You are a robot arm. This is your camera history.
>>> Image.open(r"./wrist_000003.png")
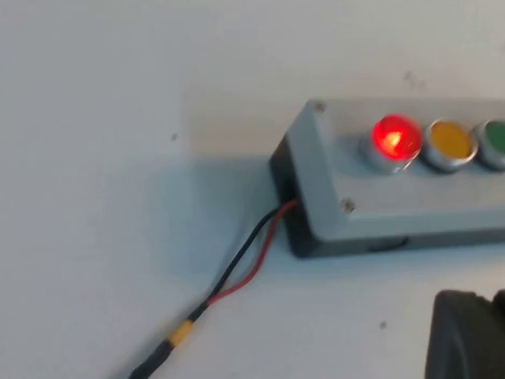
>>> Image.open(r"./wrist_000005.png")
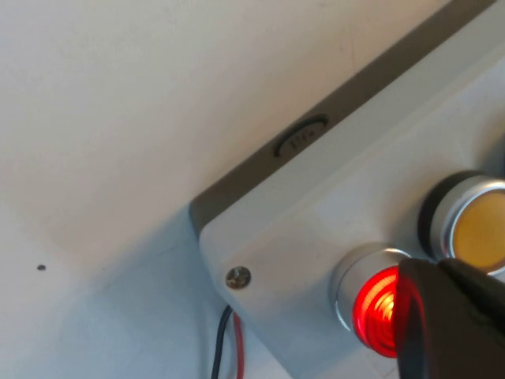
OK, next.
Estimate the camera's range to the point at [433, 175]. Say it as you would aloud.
Thirteen centimetres.
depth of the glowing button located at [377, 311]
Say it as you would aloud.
Thirteen centimetres.
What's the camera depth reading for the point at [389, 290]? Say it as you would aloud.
Thirteen centimetres.
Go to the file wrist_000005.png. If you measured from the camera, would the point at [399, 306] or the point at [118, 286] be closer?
The point at [399, 306].
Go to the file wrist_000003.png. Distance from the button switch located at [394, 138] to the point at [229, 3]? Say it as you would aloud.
Eighteen centimetres.
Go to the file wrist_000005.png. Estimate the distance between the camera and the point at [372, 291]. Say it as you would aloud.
Twelve centimetres.
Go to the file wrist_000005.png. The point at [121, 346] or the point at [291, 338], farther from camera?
The point at [121, 346].
